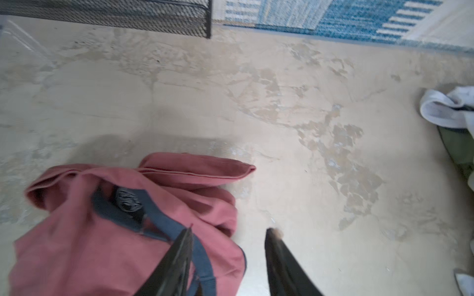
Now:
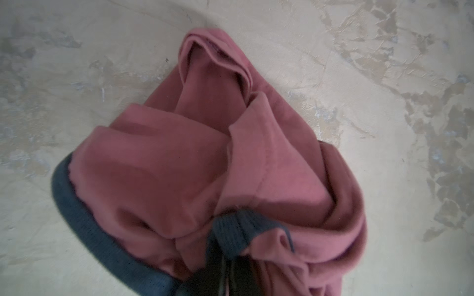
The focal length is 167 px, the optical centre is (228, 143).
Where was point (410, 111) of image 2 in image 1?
[302, 136]
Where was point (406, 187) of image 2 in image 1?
[314, 190]
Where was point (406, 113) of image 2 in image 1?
[299, 138]
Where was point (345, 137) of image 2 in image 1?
[257, 164]
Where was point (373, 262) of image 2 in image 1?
[301, 254]
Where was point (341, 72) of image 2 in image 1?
[246, 122]
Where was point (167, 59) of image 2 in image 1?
[129, 140]
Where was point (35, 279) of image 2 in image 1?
out of view
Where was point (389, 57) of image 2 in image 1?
[278, 105]
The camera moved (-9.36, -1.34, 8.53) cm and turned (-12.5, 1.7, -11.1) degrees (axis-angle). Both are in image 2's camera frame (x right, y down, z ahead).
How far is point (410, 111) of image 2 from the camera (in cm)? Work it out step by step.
In image 1: (302, 136)
Lens distortion: small
With the camera's turn undone = (302, 136) rotated by (12.5, -1.7, 11.1) degrees = (301, 113)
Shift in x = 301 − 410 = -109 px
Pixels from centre = 301 − 228 = 73 px
Depth = (focal length × move right − pixels from centre × move ahead) / shift = (167 × (-9.36) − 73 × 8.53) / (-109) = (-1563.12 − 622.69) / (-109) = -2185.81 / (-109) = 20.1 cm
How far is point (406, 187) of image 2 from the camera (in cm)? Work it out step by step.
In image 1: (314, 190)
Lens distortion: small
With the camera's turn undone = (314, 190) rotated by (12.5, -1.7, 11.1) degrees = (298, 166)
Shift in x = 298 − 406 = -108 px
Pixels from centre = 298 − 228 = 70 px
Depth = (focal length × move right − pixels from centre × move ahead) / shift = (167 × (-9.36) − 70 × 8.53) / (-108) = (-1563.12 − 597.1) / (-108) = -2160.22 / (-108) = 20.0 cm
